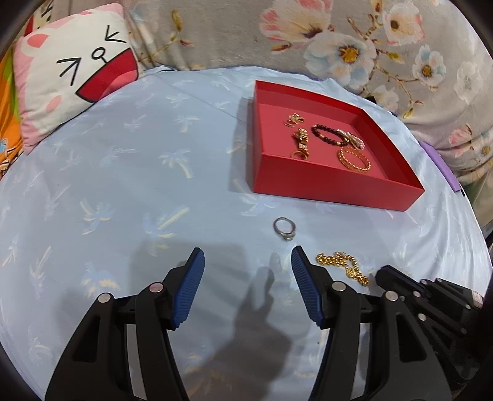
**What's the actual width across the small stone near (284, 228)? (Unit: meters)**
0.023 meters

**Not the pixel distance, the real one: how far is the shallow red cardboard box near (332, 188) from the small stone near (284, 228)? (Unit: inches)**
2.6 inches

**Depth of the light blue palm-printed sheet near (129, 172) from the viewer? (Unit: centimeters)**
18.3 centimeters

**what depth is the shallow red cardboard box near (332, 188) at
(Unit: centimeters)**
18.1 centimeters

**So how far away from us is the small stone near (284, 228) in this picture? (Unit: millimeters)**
169 millimeters

